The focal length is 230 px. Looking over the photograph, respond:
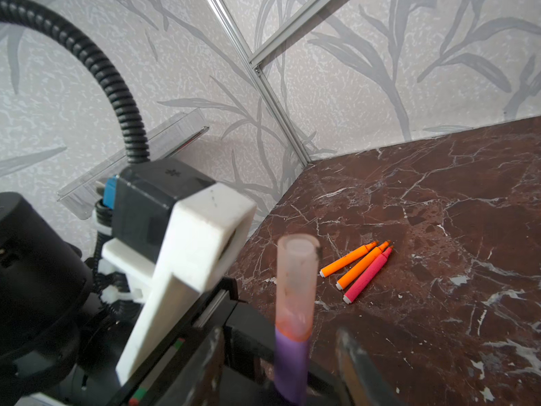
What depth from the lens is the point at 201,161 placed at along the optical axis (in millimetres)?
723

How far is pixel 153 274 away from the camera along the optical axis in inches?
3.35

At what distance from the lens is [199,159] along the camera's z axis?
0.718m

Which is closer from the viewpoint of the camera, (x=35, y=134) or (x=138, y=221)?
(x=138, y=221)

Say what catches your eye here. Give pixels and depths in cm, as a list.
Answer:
- purple pen [292,367]: 9.4 cm
- translucent pen cap [295,282]: 8.2 cm

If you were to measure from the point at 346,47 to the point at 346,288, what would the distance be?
0.559 m

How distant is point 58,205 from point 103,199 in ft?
1.942

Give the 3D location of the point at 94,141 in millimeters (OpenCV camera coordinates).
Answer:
(-424, -138, 570)

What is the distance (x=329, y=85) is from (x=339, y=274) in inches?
20.86

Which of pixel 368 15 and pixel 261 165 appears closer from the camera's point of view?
pixel 368 15

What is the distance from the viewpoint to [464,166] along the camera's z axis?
0.440 meters

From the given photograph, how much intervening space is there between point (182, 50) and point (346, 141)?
574 millimetres

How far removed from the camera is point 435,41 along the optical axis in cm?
48.2

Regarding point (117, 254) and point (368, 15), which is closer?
point (117, 254)

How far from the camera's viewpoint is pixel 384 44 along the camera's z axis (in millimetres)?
541

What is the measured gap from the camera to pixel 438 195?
42.8 cm

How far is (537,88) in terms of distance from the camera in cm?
43.1

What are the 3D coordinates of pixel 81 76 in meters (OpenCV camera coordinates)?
(-0.443, -0.278, 0.556)
